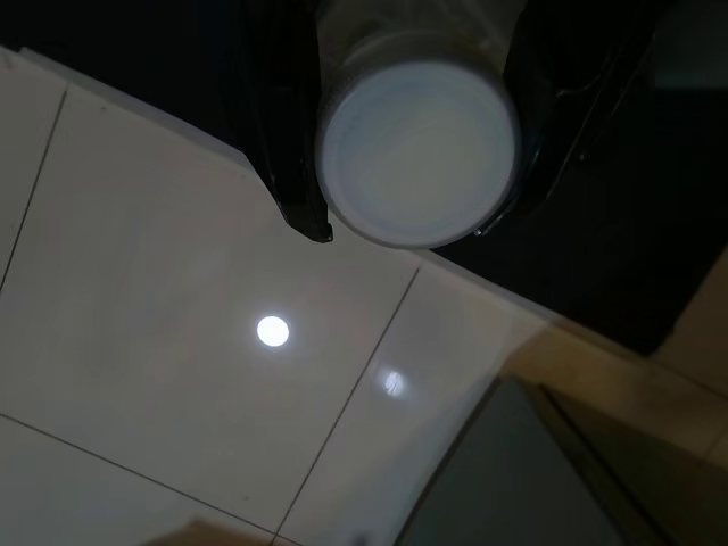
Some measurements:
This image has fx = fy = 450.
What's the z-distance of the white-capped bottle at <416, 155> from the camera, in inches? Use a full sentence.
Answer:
Along the camera's viewing axis, the white-capped bottle at <416, 155> is 2.9 in out.
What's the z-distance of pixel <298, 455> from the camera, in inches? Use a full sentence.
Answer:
Along the camera's viewing axis, pixel <298, 455> is 32.7 in out.
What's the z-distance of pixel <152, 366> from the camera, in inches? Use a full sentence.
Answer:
Along the camera's viewing axis, pixel <152, 366> is 31.6 in out.
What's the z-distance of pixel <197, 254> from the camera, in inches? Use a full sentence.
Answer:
Along the camera's viewing axis, pixel <197, 254> is 29.7 in out.
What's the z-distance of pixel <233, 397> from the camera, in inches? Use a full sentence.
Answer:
Along the camera's viewing axis, pixel <233, 397> is 31.9 in out.
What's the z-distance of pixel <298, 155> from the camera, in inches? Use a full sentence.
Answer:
Along the camera's viewing axis, pixel <298, 155> is 2.9 in out.
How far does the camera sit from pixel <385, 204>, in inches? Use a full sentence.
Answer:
The estimated depth of pixel <385, 204> from the camera is 3.1 in.
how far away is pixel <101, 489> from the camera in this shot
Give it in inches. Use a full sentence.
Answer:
Pixel <101, 489> appears at a camera distance of 33.7 in.
